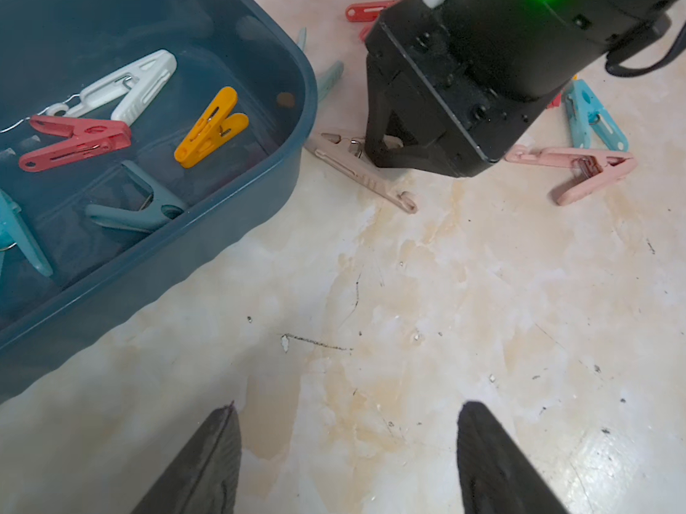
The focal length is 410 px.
the blue clothespin located at [3, 231] forward offset from the jaw tips along the tool axis - 11.3 cm
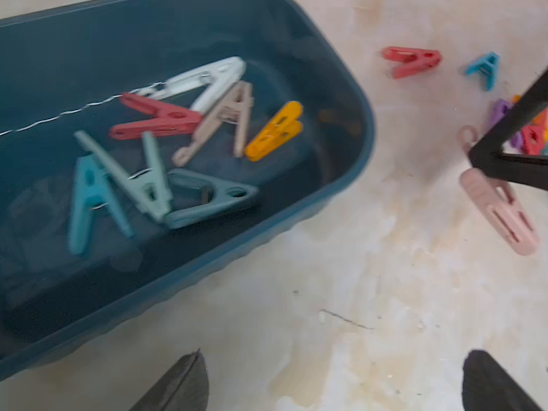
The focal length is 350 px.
the blue clothespin located at [92, 189] forward offset from the jaw tips along the tool axis - 12.2 cm
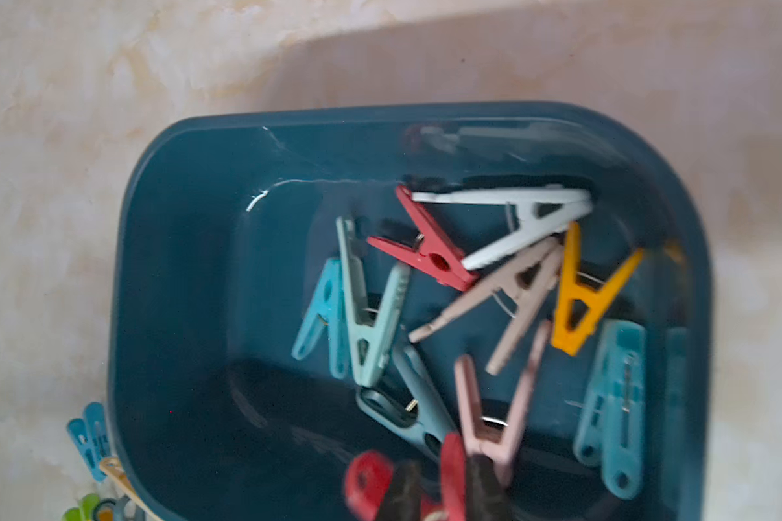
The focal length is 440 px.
the blue clothespin located at [611, 419] forward offset from the jaw tips along the tool axis - 5.3 cm
